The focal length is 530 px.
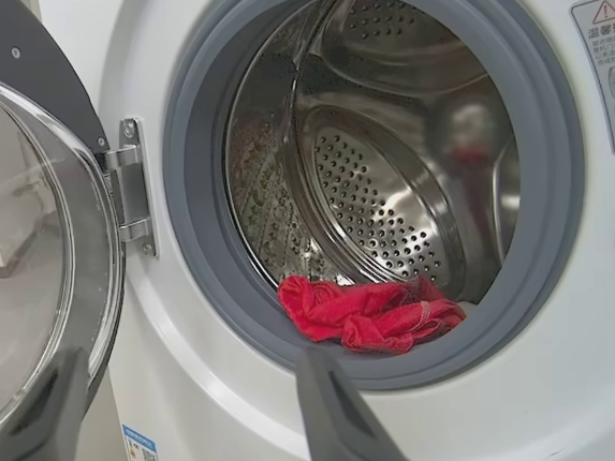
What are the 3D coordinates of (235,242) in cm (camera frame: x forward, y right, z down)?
(56.7, -7.8, 1.1)

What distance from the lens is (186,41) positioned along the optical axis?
0.461 meters

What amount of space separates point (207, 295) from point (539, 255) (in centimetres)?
29.2

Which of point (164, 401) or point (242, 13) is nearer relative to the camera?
point (242, 13)

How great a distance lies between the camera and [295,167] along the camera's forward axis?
0.857m

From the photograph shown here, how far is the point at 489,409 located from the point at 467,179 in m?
0.394

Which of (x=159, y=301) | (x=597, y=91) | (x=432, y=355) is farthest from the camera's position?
(x=159, y=301)

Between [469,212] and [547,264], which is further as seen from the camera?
[469,212]

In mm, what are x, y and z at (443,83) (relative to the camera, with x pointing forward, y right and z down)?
(729, 153, -174)

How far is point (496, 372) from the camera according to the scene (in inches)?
15.72

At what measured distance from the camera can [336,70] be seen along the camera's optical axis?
796mm

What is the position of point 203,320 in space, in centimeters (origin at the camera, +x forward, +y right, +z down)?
(54.0, -10.9, 9.1)

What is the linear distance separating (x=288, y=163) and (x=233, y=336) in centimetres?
37.9

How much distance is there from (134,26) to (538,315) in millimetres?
396

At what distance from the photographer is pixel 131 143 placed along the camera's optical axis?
1.702 ft

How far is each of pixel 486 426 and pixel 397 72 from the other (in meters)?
0.484

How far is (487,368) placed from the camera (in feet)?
1.318

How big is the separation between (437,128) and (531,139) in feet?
1.348

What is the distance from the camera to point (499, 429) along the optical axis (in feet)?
1.327

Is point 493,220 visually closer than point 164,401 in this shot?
No

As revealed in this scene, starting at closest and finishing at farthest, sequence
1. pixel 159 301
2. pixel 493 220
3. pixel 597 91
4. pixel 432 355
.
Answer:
pixel 597 91 < pixel 432 355 < pixel 159 301 < pixel 493 220

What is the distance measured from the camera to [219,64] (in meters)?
0.468

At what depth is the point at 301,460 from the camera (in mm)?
490
